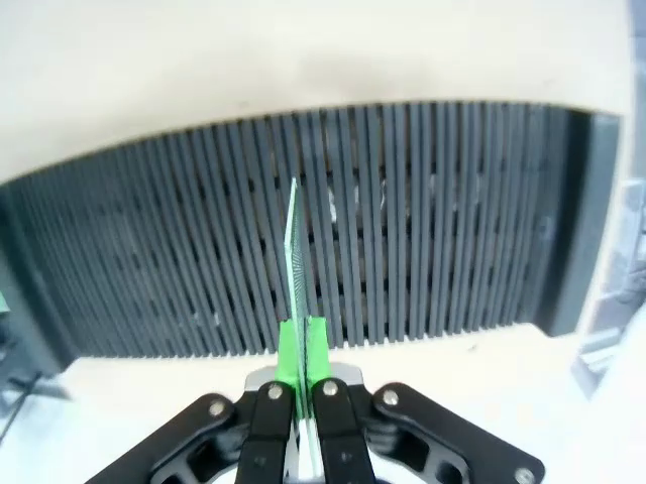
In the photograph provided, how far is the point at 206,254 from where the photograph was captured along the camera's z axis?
236mm

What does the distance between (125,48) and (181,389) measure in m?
0.295

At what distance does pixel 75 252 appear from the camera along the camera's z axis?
0.233 metres

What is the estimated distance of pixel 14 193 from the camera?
0.207 metres

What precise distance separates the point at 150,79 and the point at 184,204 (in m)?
0.086

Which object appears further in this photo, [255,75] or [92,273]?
[92,273]

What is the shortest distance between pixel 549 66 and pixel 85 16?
1.049 feet

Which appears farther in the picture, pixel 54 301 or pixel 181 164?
pixel 54 301

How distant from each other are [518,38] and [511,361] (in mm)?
292

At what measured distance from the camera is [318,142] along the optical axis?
0.668 ft

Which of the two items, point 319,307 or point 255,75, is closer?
point 255,75

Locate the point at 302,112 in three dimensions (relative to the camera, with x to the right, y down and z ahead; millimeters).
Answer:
(-12, -77, 195)

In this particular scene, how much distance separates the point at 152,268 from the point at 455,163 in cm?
21.5

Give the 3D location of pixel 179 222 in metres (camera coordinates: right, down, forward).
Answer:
(-0.094, -0.018, 0.224)

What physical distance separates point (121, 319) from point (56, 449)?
136.0 centimetres

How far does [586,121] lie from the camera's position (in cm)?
17.5

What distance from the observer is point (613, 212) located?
0.248 m

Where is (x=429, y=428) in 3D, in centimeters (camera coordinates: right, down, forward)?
(2.8, 4.7, 8.7)

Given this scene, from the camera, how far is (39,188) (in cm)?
20.8

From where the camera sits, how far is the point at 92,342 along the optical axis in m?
0.275

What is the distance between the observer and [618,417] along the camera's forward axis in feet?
1.429
